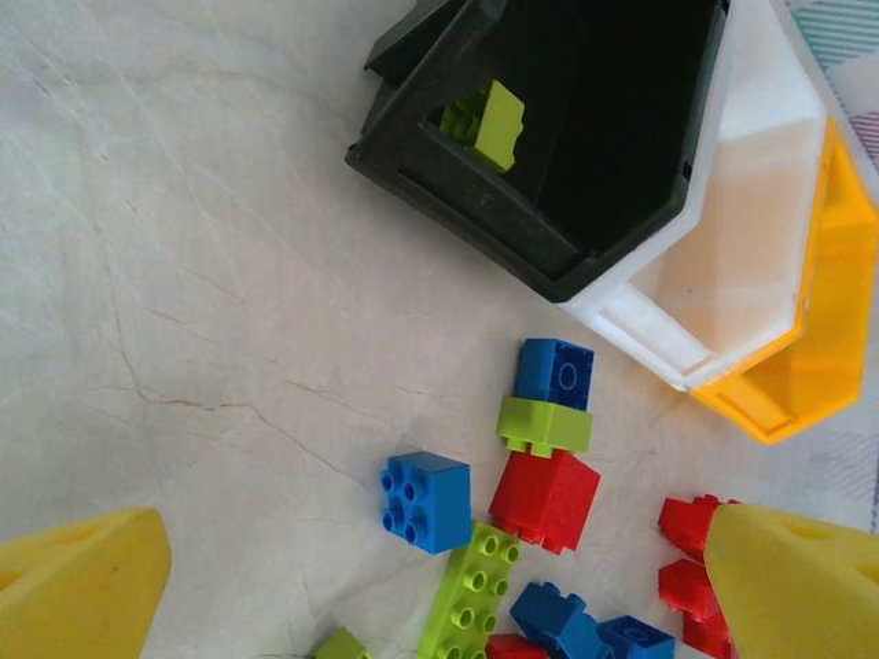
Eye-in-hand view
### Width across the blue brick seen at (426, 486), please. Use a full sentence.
The blue brick seen at (426, 486) measures 3.4 cm across.

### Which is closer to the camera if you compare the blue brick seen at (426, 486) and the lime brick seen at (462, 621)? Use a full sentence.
Measured from the camera, the closer of the blue brick seen at (426, 486) and the lime brick seen at (462, 621) is the blue brick.

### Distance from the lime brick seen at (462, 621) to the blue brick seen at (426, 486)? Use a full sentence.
The 3D distance between the blue brick seen at (426, 486) and the lime brick seen at (462, 621) comes to 7.8 cm.

